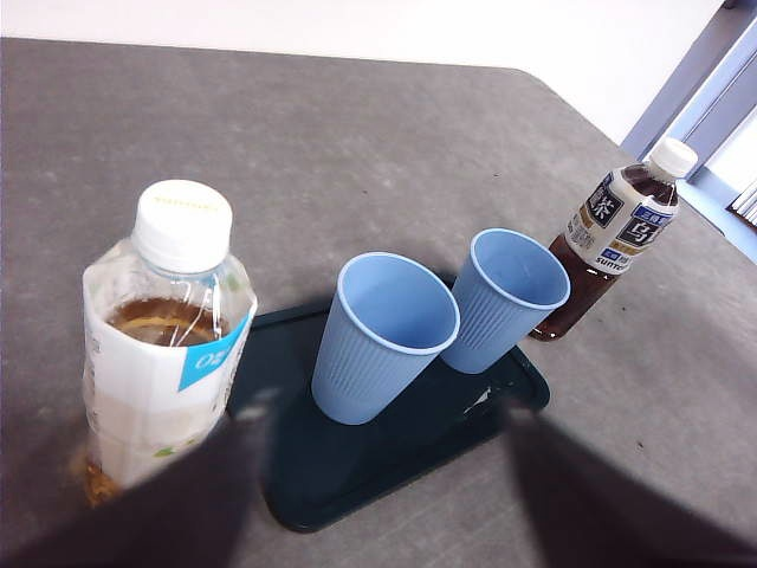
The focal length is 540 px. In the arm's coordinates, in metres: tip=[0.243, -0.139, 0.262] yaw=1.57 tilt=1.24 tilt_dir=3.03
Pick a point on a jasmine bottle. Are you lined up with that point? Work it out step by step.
Jasmine bottle: at (167, 333)
Where the gripper would land, going straight down: below the image
Gap right in the image ~ -0.065 m
Gap up in the image ~ 0.061 m
Image right, in the arm's axes = (cos(yaw), sin(yaw)) = (cos(1.57), sin(1.57)) = (0.001, 1.000)
Image up, in the arm's axes = (-sin(yaw), cos(yaw)) = (-1.000, 0.001)
Move = gap right * image right + gap up * image up = -0.065 * (0.001, 1.000) + 0.061 * (-1.000, 0.001) = (-0.061, -0.065) m
Target = tip + move = (0.243, -0.139) + (-0.061, -0.065) = (0.182, -0.204) m
Length of the move = sqrt((-0.061)**2 + (-0.065)**2) = 0.089 m
Lined up (within 0.02 m)? 0.089 >= 0.02, so no
